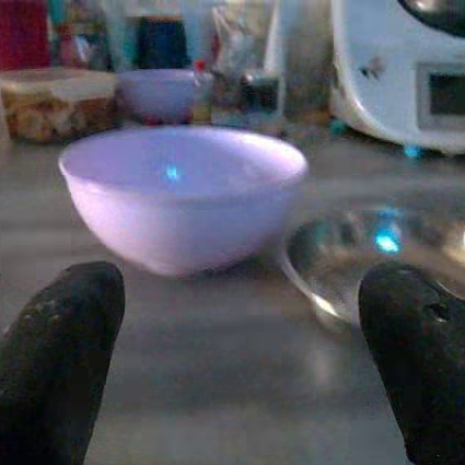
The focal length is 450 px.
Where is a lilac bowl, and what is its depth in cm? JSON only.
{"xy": [185, 201], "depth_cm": 22.8}
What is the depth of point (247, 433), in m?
0.183
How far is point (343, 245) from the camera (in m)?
0.275
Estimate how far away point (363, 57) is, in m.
0.520
